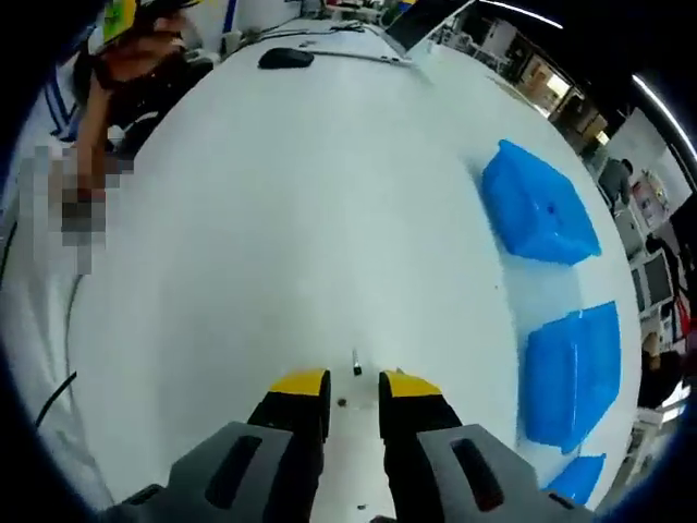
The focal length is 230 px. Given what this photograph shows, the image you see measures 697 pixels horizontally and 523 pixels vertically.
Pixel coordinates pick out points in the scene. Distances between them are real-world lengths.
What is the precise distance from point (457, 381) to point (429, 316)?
54mm

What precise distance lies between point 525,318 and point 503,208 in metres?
0.11

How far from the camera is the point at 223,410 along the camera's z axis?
0.10 meters

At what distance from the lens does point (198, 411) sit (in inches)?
3.91

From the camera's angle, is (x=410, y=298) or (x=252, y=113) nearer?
(x=410, y=298)

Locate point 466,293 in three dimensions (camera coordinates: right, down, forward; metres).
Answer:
(0.089, 0.024, 0.164)

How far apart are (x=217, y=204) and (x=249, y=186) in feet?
0.10

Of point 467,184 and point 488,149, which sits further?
point 488,149

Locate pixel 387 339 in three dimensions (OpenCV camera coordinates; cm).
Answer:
(2.2, 4.9, 14.1)

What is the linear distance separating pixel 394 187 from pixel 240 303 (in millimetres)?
155

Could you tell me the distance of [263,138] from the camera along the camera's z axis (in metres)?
0.20

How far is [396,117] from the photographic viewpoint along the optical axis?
25.1cm

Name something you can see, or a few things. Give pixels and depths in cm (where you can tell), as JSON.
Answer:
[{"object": "computer mouse", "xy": [285, 57]}, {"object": "tiny resistor", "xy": [355, 365], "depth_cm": 13.1}, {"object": "white table", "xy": [271, 218], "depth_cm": 16.2}, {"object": "laptop", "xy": [425, 16]}]

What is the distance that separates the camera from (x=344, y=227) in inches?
6.65

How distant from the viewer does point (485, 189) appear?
0.22m

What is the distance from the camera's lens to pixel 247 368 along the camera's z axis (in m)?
0.12

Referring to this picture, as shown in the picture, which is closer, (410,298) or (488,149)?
(410,298)

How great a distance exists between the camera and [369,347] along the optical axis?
0.14 m
